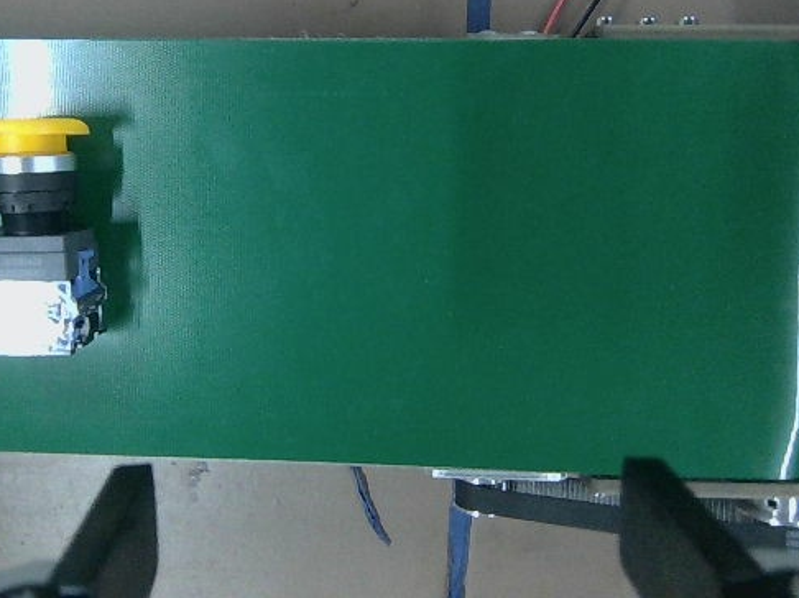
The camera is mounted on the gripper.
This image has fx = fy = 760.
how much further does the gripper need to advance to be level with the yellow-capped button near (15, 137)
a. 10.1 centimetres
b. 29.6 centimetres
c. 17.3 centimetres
a. 10.1 centimetres
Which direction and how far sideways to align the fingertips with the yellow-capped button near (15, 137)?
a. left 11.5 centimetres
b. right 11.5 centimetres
a. left 11.5 centimetres
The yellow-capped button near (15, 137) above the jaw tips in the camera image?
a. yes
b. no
a. yes
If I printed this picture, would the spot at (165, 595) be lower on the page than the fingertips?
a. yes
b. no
a. yes
